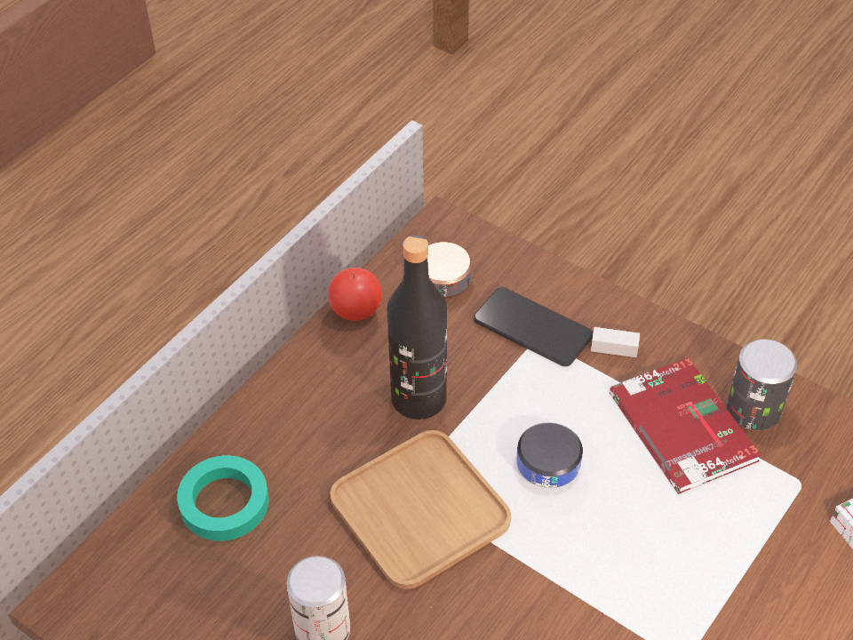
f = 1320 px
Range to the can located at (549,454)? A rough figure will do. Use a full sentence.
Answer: In camera coordinates, the can located at (549,454) has a depth of 1.7 m.
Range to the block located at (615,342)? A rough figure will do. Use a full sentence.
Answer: In camera coordinates, the block located at (615,342) has a depth of 1.8 m.
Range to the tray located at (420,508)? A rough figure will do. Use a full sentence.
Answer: In camera coordinates, the tray located at (420,508) has a depth of 1.7 m.
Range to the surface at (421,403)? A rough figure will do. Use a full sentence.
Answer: In camera coordinates, the surface at (421,403) has a depth of 1.8 m.
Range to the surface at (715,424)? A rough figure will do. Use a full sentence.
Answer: In camera coordinates, the surface at (715,424) has a depth of 1.8 m.
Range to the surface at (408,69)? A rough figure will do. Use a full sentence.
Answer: In camera coordinates, the surface at (408,69) has a depth of 3.3 m.
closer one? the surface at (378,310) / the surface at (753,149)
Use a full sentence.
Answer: Between the surface at (378,310) and the surface at (753,149), the lens is nearest to the surface at (378,310).
